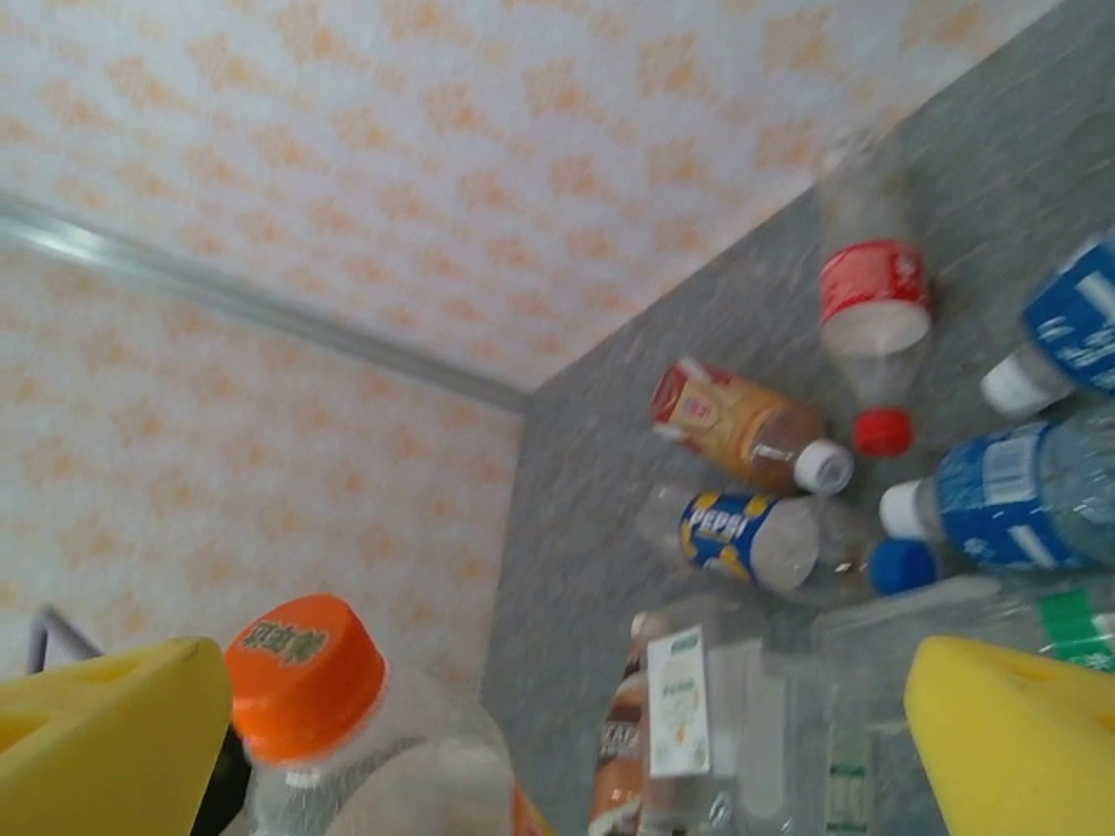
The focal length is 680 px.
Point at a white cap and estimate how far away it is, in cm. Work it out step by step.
Pixel: (826, 465)
Edge pixels: (800, 456), (848, 480)
Apparent size = sqrt((848 - 800)**2 + (480 - 456)**2) = 54 px
True size ~ 3.4 cm
Distance = focal length * true size / apparent size = 680 * 3.4 / 54 = 42.8 cm
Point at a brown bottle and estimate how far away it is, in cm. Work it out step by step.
Pixel: (763, 436)
Edge pixels: (737, 474), (770, 390)
Apparent size = sqrt((770 - 737)**2 + (474 - 390)**2) = 90 px
True size ~ 6.1 cm
Distance = focal length * true size / apparent size = 680 * 6.1 / 90 = 46.1 cm
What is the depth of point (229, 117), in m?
0.625
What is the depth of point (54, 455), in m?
0.736
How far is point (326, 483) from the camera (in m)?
0.872
